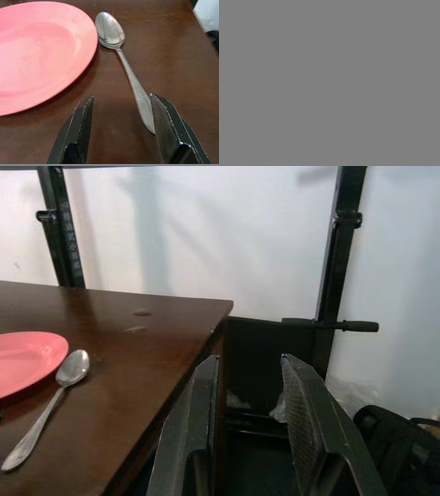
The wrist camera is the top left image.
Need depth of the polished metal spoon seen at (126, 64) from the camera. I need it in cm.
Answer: 17.1 cm.
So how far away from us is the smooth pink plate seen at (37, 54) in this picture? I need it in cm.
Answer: 18.9 cm.
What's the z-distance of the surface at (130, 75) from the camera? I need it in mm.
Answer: 162 mm.
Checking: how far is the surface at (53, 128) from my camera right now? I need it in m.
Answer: 0.136 m.
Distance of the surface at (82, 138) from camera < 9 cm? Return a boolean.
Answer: True
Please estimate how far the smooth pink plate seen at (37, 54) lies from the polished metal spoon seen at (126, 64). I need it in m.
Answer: 0.122 m.
